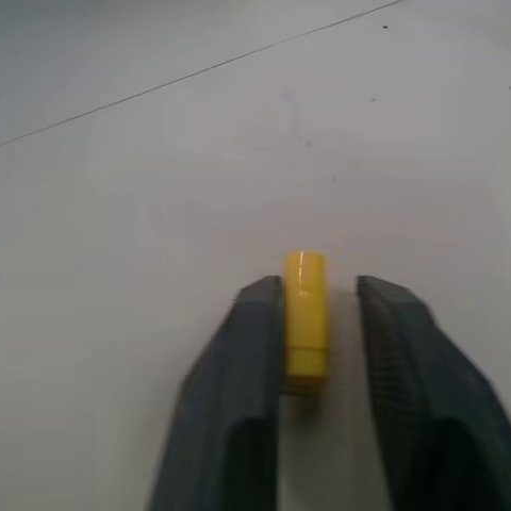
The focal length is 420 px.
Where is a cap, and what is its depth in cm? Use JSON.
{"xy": [303, 320], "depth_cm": 8.8}
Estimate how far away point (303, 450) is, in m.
0.089
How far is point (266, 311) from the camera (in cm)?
7.3
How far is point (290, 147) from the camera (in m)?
0.148
